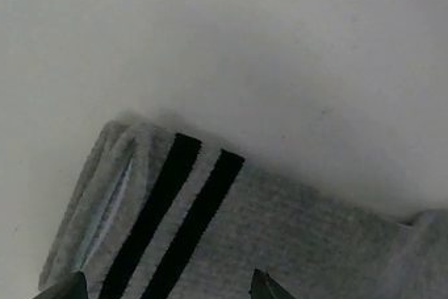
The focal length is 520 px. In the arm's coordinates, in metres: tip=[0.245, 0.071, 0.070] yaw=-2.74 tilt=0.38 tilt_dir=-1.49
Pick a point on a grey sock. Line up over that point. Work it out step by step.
Grey sock: at (170, 225)
Where the gripper would land: (155, 202)
Offset right in the image: about 0.006 m
Offset up in the image: about -0.012 m
Image right, in the arm's axes = (cos(yaw), sin(yaw)) = (cos(-2.74), sin(-2.74)) = (-0.920, -0.391)
Image up, in the arm's axes = (-sin(yaw), cos(yaw)) = (0.391, -0.920)
Move = offset right * image right + offset up * image up = 0.006 * (-0.920, -0.391) + (-0.012) * (0.391, -0.920) = (-0.010, 0.009) m
Goal = tip + move = (0.245, 0.071) + (-0.010, 0.009) = (0.235, 0.080) m
Length of the move = sqrt((-0.010)^2 + 0.009^2) = 0.013 m
Lined up before moving (within 0.02 m)? 0.013 < 0.02, so yes
